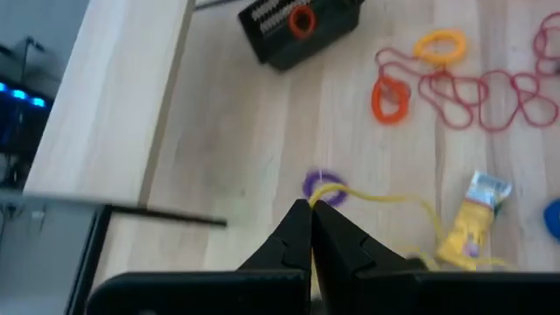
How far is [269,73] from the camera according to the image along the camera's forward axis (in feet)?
1.442

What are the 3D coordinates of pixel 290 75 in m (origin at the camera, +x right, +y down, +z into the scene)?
(0.012, -0.127, 0.424)

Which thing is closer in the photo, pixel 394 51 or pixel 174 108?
pixel 394 51

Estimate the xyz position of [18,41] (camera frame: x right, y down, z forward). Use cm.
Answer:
(-240.2, -108.6, 256.5)

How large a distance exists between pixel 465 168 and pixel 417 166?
1.87 inches

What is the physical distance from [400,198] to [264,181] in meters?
0.173

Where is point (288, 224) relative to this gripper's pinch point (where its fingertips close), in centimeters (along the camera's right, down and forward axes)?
(-0.8, 0.0, -2.7)

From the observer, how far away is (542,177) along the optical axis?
27.6 cm

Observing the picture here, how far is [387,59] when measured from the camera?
373 mm

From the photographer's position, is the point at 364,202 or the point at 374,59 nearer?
the point at 364,202

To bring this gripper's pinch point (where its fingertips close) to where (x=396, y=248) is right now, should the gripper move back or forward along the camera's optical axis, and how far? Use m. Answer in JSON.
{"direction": "forward", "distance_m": 0.197}

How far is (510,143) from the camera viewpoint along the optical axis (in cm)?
29.4

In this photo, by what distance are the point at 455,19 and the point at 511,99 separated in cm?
12.5

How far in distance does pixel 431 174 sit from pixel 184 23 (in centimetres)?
32.7

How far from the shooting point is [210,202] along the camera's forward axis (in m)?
0.413

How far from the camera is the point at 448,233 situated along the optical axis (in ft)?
0.961

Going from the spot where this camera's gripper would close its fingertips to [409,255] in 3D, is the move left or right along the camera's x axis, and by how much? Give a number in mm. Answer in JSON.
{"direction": "right", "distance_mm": 125}

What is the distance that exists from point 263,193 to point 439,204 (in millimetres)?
211

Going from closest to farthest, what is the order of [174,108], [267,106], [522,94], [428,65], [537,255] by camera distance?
[537,255], [522,94], [428,65], [267,106], [174,108]

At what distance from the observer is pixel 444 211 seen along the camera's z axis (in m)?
0.300

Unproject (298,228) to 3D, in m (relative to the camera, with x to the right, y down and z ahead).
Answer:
(0.005, 0.019, 0.080)

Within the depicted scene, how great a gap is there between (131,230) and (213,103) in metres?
0.244

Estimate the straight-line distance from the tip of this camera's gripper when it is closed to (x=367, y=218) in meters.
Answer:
0.240

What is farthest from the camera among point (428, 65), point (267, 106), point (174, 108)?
point (174, 108)

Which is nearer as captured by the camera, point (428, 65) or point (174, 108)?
point (428, 65)

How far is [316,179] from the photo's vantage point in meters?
0.363

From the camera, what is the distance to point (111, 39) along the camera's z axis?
1.193ft
